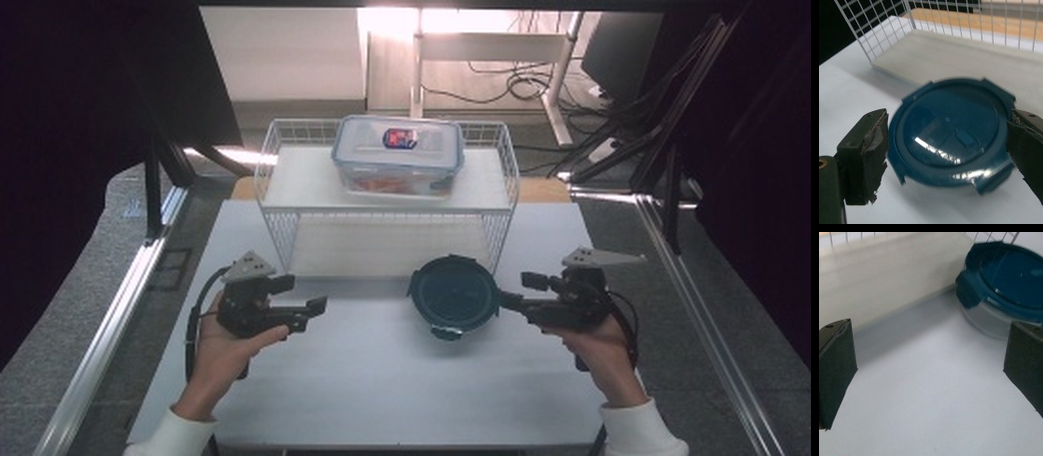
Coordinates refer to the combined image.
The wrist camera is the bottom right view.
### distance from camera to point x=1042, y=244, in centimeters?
51.3cm

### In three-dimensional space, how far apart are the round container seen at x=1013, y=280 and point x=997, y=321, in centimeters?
5.5cm

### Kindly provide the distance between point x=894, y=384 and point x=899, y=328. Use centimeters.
7.8cm

